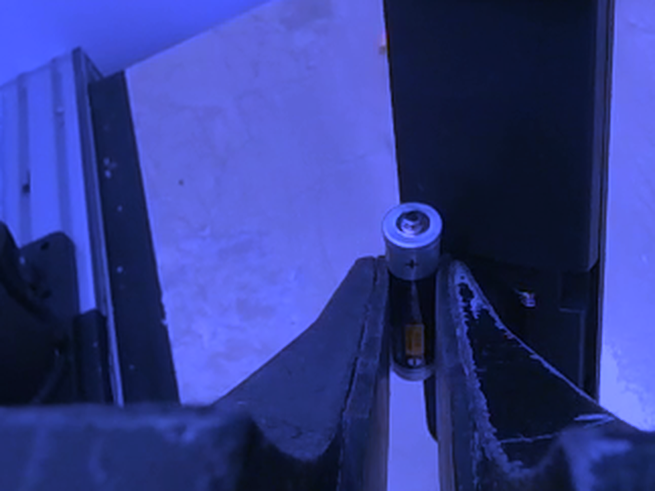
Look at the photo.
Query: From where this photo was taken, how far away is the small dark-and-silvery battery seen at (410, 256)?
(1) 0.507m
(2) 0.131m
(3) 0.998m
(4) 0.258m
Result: 2
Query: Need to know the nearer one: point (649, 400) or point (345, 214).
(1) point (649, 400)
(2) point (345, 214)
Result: 1
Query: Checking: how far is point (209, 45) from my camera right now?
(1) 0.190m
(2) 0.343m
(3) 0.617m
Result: 3
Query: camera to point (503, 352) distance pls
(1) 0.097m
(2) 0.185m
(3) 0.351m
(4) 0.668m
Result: 1
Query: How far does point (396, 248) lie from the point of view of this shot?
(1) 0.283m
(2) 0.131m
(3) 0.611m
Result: 2
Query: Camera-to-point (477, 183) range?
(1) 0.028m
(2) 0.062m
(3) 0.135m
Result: 3
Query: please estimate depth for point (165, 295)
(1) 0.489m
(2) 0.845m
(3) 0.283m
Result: 1
